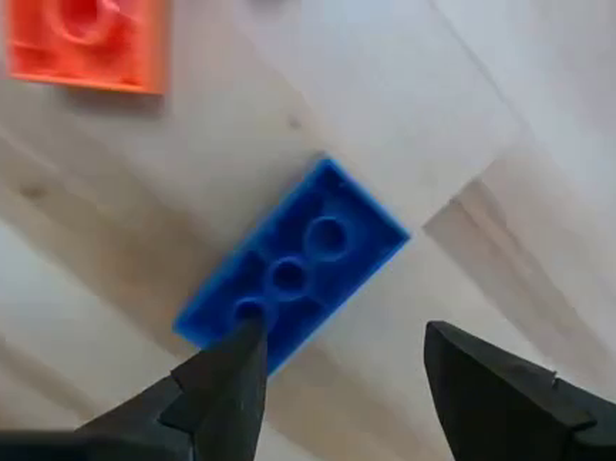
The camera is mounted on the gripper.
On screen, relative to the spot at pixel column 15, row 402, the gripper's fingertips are higher.
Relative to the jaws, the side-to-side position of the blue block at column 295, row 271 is 14 millimeters left.
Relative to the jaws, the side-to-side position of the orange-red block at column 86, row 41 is 62 millimeters left.
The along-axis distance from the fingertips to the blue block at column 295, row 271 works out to 26 millimeters.
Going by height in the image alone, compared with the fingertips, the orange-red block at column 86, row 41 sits higher.
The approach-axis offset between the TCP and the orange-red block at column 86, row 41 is 22 millimeters.
